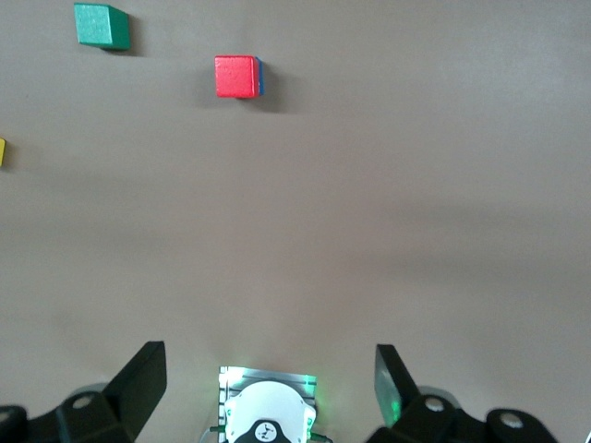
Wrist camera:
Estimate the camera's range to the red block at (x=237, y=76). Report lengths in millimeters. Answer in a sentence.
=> The red block at (x=237, y=76) sits about 451 millimeters away.
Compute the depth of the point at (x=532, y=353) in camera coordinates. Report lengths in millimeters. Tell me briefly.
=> About 674 millimeters.
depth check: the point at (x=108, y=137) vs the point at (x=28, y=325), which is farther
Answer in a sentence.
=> The point at (x=28, y=325) is the more distant one.
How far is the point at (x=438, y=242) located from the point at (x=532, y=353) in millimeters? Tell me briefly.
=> About 306 millimeters, straight-line.
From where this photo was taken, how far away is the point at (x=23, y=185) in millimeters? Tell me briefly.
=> Roughly 610 millimeters.
